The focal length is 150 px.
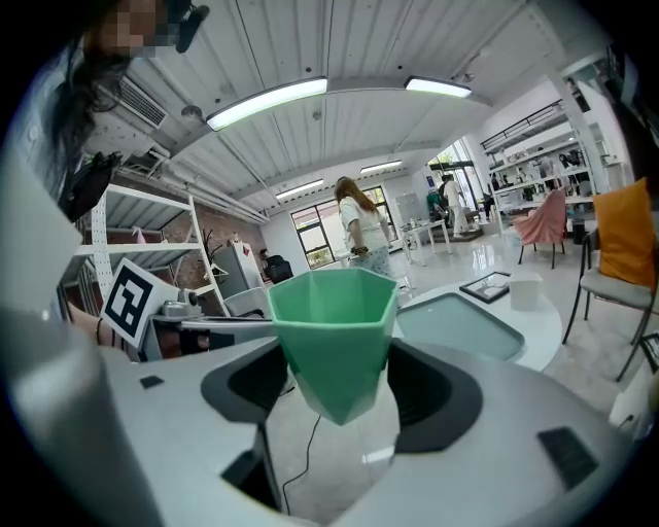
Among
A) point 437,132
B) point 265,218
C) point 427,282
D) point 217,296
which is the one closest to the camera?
point 217,296

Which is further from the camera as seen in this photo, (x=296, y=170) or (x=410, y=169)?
(x=410, y=169)

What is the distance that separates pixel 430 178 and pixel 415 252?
3.163 meters

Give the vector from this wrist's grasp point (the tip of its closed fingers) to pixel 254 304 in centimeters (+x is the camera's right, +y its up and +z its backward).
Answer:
(-79.0, -37.1, -132.6)

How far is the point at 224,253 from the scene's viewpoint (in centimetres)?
198.4

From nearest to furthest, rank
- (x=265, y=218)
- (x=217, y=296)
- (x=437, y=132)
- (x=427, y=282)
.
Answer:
(x=217, y=296) → (x=427, y=282) → (x=437, y=132) → (x=265, y=218)

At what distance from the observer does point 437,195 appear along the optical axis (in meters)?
4.618

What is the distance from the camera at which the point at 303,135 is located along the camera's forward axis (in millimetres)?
2093

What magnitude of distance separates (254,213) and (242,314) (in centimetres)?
315.0

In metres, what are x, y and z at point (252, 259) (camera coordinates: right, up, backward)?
(-1.363, 0.035, -2.424)

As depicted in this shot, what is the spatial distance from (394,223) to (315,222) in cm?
264.2

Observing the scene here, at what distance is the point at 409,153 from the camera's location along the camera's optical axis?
12.016 feet

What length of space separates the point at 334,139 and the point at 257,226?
351.8cm

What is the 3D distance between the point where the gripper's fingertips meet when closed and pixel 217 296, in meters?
1.648

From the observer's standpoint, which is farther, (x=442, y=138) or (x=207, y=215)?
(x=442, y=138)

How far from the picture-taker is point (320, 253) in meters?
4.761

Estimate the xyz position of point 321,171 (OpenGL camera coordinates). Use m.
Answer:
(-0.282, 2.058, -3.222)

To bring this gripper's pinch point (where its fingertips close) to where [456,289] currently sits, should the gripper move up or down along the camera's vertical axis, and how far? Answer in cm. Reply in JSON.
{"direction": "down", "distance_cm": 5.4}

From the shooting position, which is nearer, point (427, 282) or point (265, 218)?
point (427, 282)

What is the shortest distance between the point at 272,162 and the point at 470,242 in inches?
180.95

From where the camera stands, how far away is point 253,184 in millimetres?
2994

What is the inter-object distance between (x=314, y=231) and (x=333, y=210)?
86.2 cm

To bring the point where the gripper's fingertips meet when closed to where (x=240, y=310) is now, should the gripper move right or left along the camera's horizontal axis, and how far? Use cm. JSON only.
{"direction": "left", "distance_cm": 94.9}

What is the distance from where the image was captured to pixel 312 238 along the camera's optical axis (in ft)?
15.391

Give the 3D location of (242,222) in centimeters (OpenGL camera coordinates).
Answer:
(-240.1, 102.7, -365.7)

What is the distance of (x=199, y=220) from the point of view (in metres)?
2.045

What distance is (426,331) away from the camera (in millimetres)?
376
